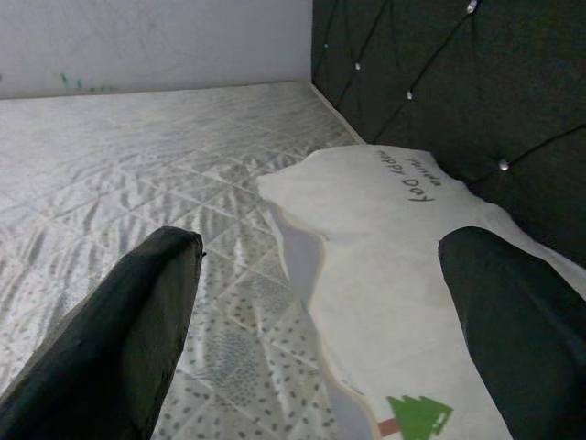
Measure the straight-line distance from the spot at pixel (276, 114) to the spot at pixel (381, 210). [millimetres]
716 millimetres
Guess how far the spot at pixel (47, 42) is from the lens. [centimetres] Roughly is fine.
113 centimetres
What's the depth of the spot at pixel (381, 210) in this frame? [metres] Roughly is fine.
0.45 metres
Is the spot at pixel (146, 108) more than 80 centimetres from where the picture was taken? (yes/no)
yes
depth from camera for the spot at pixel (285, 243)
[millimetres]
527 millimetres
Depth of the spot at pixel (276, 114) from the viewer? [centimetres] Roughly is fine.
109 centimetres
